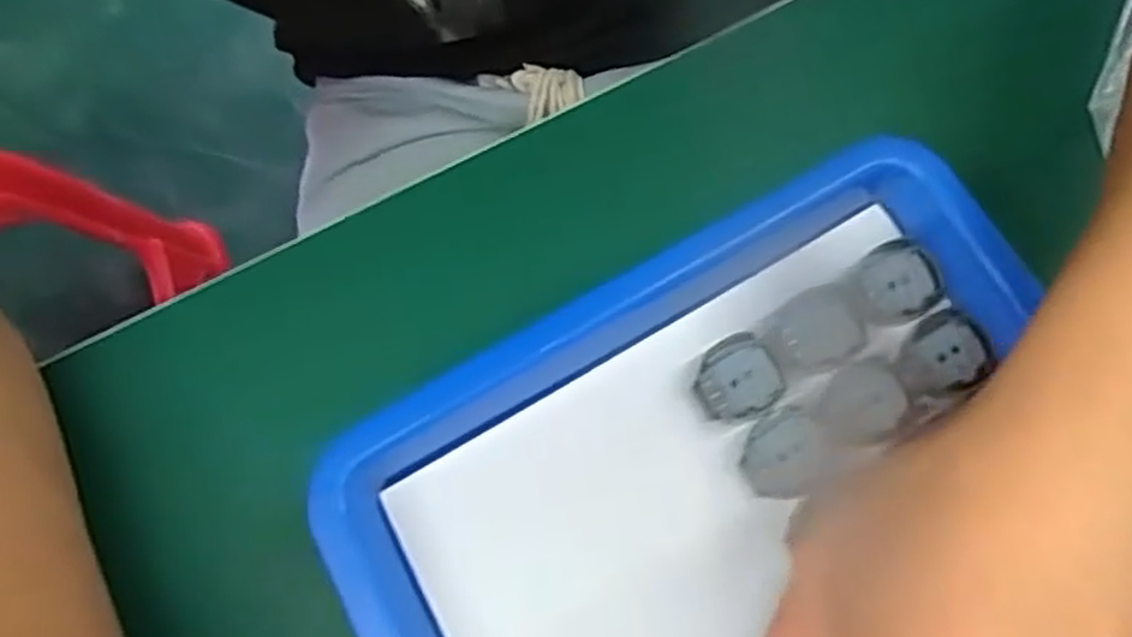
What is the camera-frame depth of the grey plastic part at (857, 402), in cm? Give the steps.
Edges: (817, 404), (909, 404)
Real size across the line of sight ≈ 2.8 cm
Apparent size = 909 − 817 = 92 px
Focal length ≈ 880 px
Depth = focal length × real size ÷ apparent size = 880 × 2.8 ÷ 92 = 26.8 cm
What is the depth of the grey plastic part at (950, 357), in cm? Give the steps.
Edges: (905, 384), (981, 333)
Real size across the line of sight ≈ 2.8 cm
Apparent size = √((981 − 905)² + (384 − 333)²) = 92 px
Depth = focal length × real size ÷ apparent size = 880 × 2.8 ÷ 92 = 26.8 cm
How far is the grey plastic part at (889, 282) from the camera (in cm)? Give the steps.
Edges: (859, 306), (933, 264)
Real size across the line of sight ≈ 2.7 cm
Apparent size = √((933 − 859)² + (306 − 264)²) = 85 px
Depth = focal length × real size ÷ apparent size = 880 × 2.7 ÷ 85 = 28.0 cm
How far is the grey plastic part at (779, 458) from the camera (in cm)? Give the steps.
Edges: (786, 407), (785, 498)
Real size across the line of sight ≈ 2.7 cm
Apparent size = √((786 − 785)² + (498 − 407)²) = 91 px
Depth = focal length × real size ÷ apparent size = 880 × 2.7 ÷ 91 = 26.1 cm
